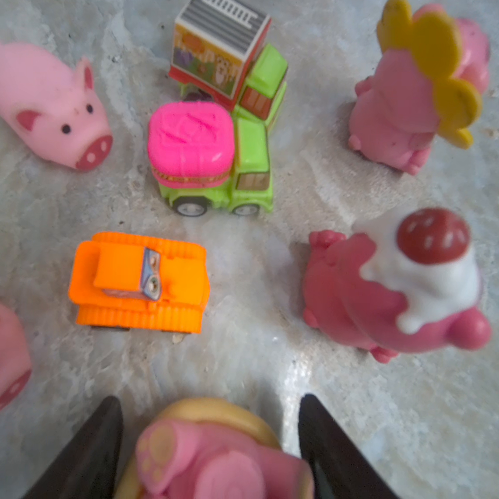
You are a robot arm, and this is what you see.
The jaws are nearer to one of the brown-green truck at (227, 60) and the pink-green car at (209, 156), namely the pink-green car.
Distance from the claw tips to the orange car at (142, 283) is estimated at 1.8 inches.
